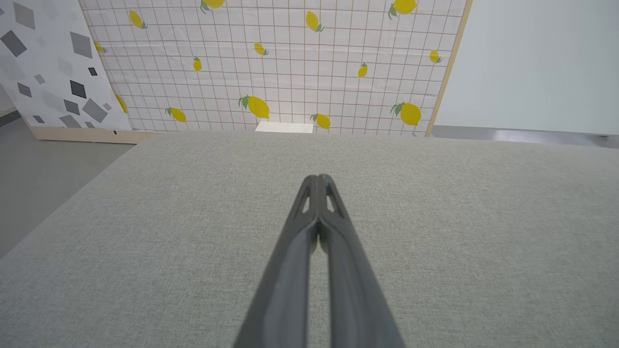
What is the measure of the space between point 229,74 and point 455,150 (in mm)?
776

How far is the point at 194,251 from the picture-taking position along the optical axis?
222 mm

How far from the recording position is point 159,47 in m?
0.816

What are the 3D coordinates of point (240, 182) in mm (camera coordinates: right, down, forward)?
(-88, 23, 304)

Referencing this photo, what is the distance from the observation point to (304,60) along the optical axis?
2.678ft

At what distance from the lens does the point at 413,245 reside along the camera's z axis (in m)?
0.226

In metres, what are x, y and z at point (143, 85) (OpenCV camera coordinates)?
(-0.645, -0.311, 0.906)

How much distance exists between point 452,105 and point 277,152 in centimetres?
100.6

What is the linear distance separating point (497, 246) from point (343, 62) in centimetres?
73.7

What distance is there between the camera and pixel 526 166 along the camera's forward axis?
345 millimetres

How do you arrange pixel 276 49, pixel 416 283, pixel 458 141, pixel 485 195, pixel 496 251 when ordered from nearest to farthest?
pixel 416 283 → pixel 496 251 → pixel 485 195 → pixel 458 141 → pixel 276 49

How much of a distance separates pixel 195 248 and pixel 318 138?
0.269 m

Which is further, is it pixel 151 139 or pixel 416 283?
pixel 151 139

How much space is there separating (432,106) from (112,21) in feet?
3.867

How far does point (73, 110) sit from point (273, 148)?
118.2 centimetres

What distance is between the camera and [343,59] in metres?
0.808

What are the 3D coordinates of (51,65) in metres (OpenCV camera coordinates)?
(-1.022, -0.394, 0.878)

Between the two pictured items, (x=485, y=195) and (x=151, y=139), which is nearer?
(x=485, y=195)

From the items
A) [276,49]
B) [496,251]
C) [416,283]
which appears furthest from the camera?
[276,49]

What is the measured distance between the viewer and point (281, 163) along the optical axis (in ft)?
1.117

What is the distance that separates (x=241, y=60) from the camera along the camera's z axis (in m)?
0.830

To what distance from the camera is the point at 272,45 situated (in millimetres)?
796

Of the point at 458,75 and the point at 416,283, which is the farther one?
the point at 458,75
